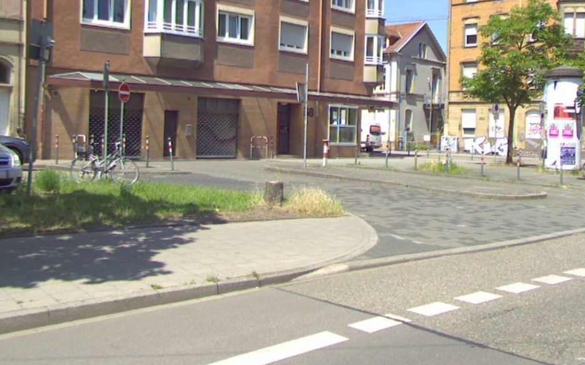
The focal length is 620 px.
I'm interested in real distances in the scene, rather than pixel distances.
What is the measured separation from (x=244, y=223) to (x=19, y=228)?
3199 mm

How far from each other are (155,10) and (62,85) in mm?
5026

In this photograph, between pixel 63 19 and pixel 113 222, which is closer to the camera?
pixel 113 222

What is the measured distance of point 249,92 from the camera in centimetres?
2819

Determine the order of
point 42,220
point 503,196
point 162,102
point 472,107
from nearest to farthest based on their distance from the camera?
point 42,220 → point 503,196 → point 162,102 → point 472,107

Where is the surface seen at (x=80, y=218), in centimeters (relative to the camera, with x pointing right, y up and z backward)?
(-308, -50, -904)

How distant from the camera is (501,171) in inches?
954

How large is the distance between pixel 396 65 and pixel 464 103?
725 cm

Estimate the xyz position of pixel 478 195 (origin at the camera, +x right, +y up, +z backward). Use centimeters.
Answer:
(468, -30, -1579)

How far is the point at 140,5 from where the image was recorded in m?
26.2

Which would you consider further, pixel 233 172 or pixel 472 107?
pixel 472 107

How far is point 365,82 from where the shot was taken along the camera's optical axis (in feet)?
120

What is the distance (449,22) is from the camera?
50.1m

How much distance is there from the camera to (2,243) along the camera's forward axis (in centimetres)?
717

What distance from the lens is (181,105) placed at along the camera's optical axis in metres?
28.0

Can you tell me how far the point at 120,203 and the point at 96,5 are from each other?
21056 millimetres

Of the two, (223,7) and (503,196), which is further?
(223,7)

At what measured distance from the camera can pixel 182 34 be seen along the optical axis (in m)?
27.0

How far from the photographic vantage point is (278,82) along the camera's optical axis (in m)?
31.2

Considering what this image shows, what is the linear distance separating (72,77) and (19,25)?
2709mm

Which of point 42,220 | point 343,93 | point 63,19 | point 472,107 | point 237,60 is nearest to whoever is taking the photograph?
point 42,220

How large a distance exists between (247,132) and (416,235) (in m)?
21.3

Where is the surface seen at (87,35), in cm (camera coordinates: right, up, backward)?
(-835, 579, -2489)
